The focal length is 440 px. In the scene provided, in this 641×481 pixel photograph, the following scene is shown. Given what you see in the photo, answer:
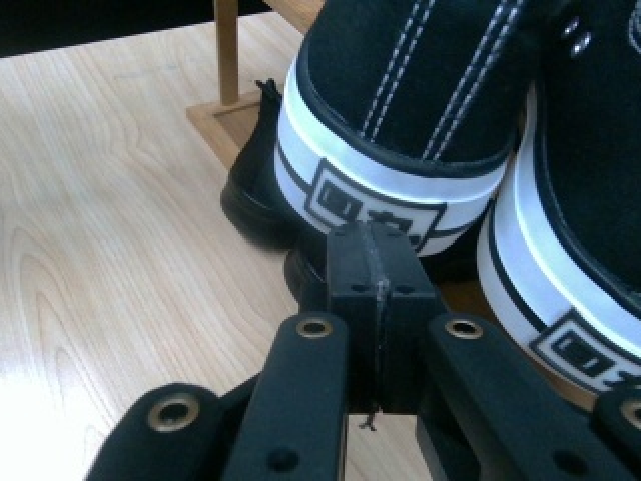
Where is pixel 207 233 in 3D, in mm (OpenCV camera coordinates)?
(-95, -6, 366)

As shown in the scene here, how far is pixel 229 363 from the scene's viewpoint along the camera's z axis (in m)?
0.300

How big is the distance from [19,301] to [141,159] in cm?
16.3

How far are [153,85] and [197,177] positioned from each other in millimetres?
154

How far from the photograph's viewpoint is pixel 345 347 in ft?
0.230

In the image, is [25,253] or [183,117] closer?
[25,253]

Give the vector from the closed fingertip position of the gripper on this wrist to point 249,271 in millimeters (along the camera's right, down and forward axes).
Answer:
(-65, 18, 236)

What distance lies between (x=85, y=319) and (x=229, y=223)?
0.132 m

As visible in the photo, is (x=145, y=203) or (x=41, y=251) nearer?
(x=41, y=251)

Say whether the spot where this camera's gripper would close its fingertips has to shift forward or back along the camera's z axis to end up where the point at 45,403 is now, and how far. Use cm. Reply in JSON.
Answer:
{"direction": "forward", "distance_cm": 15.6}

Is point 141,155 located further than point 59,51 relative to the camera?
No

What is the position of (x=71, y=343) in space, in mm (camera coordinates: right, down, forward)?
(-169, 70, 293)

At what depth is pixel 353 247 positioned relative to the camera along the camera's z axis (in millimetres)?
110

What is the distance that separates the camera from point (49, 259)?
330mm

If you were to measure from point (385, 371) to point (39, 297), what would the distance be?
0.312 meters

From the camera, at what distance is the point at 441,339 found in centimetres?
7.2

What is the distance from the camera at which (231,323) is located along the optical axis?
1.047 feet

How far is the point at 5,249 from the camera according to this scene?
0.330 meters

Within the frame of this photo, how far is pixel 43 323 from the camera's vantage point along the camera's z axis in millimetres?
299

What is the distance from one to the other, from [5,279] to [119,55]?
310 mm

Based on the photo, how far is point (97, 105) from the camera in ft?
1.465

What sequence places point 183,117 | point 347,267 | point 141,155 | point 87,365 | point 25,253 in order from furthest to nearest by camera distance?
point 183,117
point 141,155
point 25,253
point 87,365
point 347,267

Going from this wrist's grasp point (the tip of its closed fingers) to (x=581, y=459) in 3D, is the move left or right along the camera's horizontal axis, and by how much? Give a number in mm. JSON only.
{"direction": "right", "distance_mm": 21}

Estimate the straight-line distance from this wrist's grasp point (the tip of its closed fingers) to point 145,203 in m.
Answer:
0.311

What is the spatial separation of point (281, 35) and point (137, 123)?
253mm

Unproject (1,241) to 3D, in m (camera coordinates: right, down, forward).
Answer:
(-0.247, 0.001, 0.334)

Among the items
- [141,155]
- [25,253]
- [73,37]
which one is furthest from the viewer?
[73,37]
